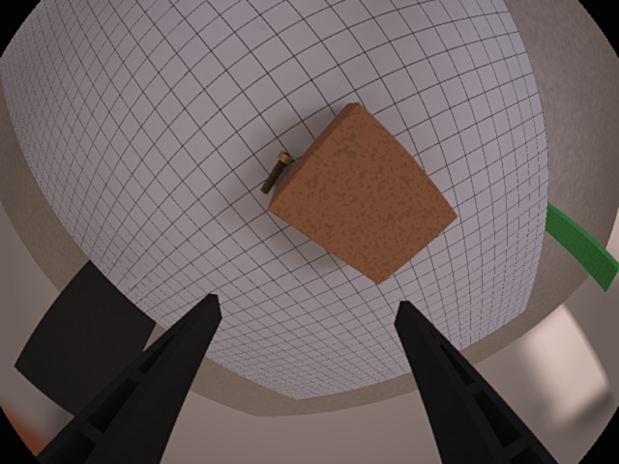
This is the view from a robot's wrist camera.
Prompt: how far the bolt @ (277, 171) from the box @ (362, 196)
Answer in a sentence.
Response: In the real scene, the bolt @ (277, 171) and the box @ (362, 196) are separated by 0.069 m, point to point.

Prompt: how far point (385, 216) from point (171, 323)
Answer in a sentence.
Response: In the real scene, point (385, 216) and point (171, 323) are separated by 0.374 m, point to point.

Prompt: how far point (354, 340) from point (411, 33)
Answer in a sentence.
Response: In the real scene, point (354, 340) and point (411, 33) are separated by 0.387 m, point to point.

